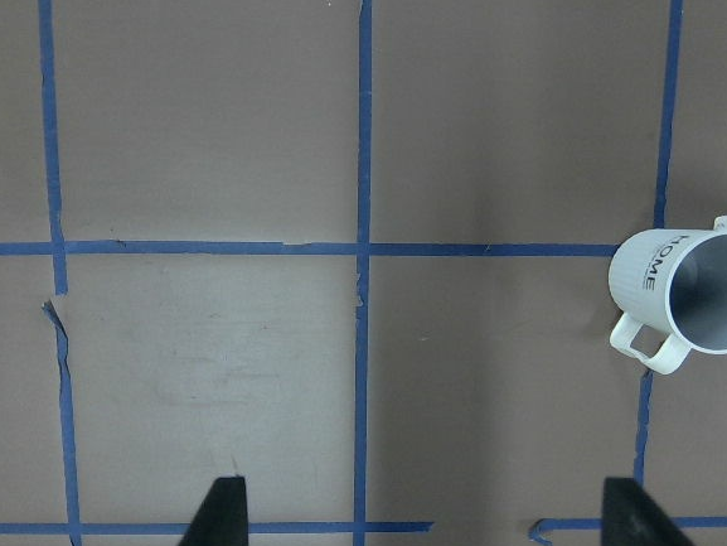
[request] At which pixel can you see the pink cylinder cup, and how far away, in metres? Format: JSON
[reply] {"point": null, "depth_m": null}
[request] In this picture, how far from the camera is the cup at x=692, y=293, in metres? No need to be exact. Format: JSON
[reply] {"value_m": 0.46}
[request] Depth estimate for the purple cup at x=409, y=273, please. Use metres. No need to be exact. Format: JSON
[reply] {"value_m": null}
